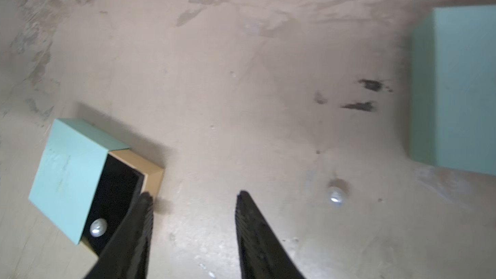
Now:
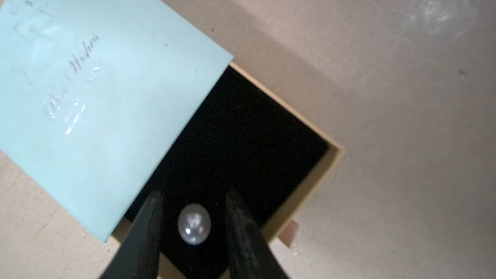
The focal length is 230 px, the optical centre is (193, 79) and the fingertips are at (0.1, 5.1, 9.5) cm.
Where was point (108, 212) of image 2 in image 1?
[77, 228]
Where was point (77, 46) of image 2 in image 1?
[64, 161]
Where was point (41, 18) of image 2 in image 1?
[54, 154]
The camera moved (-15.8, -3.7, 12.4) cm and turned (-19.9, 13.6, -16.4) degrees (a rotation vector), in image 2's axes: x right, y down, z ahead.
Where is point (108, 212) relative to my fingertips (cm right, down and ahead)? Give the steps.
In image 1: (77, 228)
Lens distortion: small
Corrected for the turn = (77, 228) rotated by (19.9, -13.6, 16.4) degrees = (-10, 103)
Disparity in x = -10 − 108 = -118 px
Pixels from centre = -10 − 193 = -203 px
Depth = (focal length × move right − pixels from centre × move ahead) / disparity = (230 × (-15.8) − (-203) × 12.4) / (-118) = (-3634 − (-2517.2)) / (-118) = -1116.8 / (-118) = 9.5 cm
Right of the camera ≈ -3.5 cm
Down from the camera ≈ 5.1 cm
From the fingertips = (right, down, depth) − fingertips = (-3.5, 5.1, 9.5) − (0.1, 5.1, 9.5) = (-3.6, 0.0, 0.0) cm
If I closed now, would that point be between the fingertips? maybe
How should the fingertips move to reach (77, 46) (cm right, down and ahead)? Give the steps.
In image 1: (64, 161)
Lens distortion: small
Corrected for the turn = (64, 161) rotated by (19.9, -13.6, 16.4) degrees = (-23, 32)
Disparity in x = -23 − 77 = -100 px
Pixels from centre = -23 − 193 = -216 px
Depth = (focal length × move right − pixels from centre × move ahead) / disparity = (230 × (-15.8) − (-216) × 12.4) / (-100) = (-3634 − (-2678.4)) / (-100) = -955.6 / (-100) = 9.6 cm
Right of the camera = (x − centre x) × depth / focal length = (77 − 193) × 9.6 / 230 = -4.8 cm
Down from the camera = (y − centre y) × depth / focal length = (46 − 79) × 9.6 / 230 = -1.4 cm
From the fingertips = (right, down, depth) − fingertips = (-4.8, -1.4, 9.6) − (0.1, 5.1, 9.5) = (-4.9, -6.5, 0.1) cm
If I closed now, would that point be between the fingertips? no
